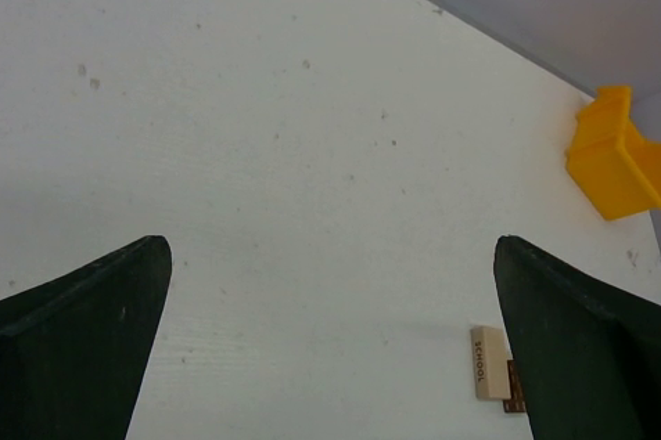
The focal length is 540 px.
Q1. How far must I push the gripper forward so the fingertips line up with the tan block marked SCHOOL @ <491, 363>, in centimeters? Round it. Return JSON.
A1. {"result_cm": 11}

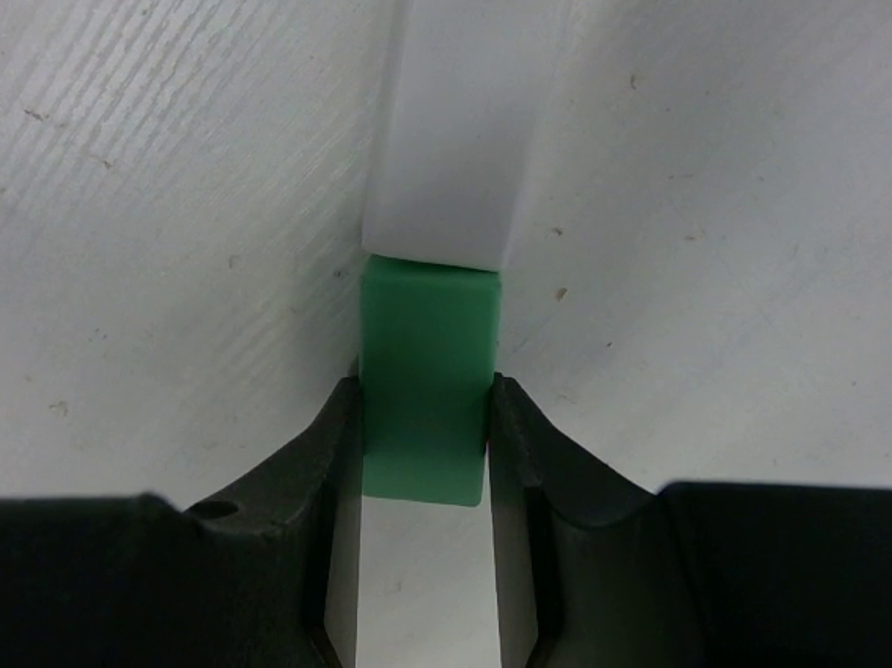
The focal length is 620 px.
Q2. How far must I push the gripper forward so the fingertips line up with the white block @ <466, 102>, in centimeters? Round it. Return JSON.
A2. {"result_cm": 3}

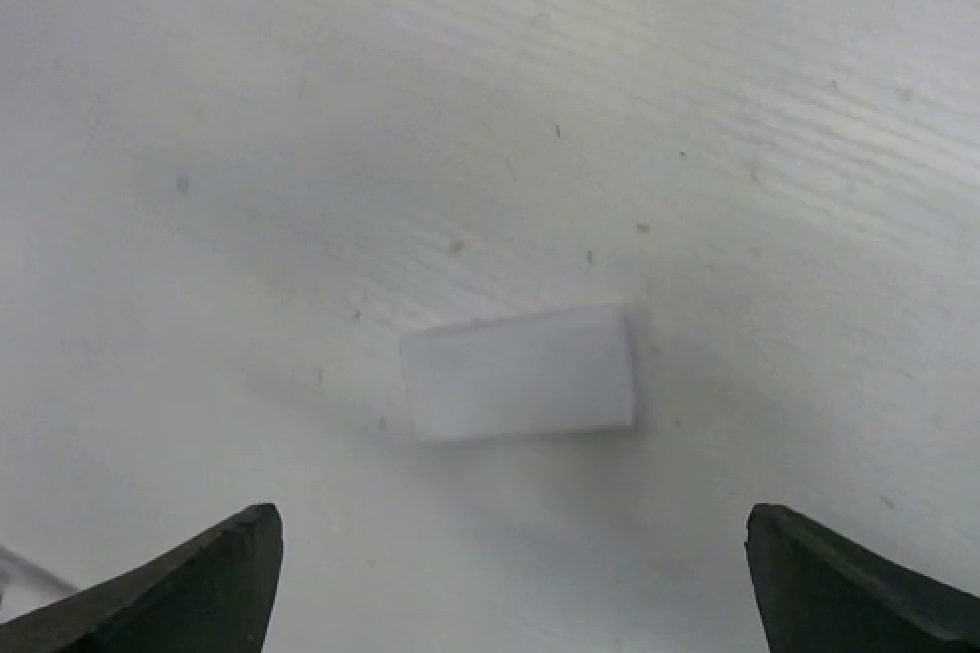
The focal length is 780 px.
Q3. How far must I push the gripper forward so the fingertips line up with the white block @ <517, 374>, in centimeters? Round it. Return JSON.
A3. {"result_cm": 7}

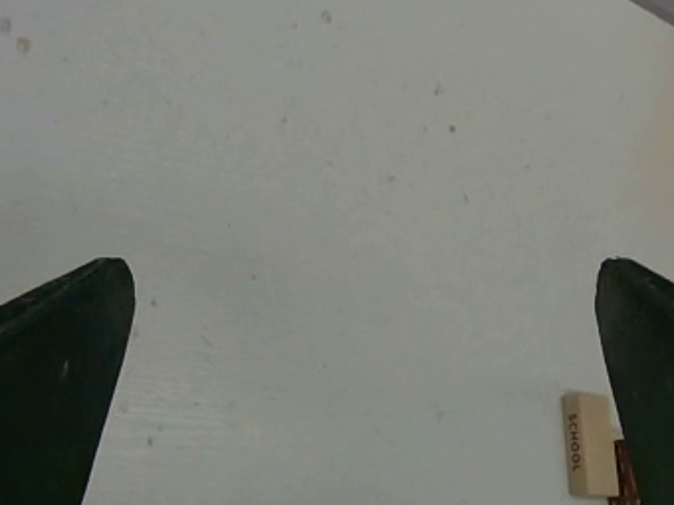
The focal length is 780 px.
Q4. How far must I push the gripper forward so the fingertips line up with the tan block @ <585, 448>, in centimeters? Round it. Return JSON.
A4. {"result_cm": 11}

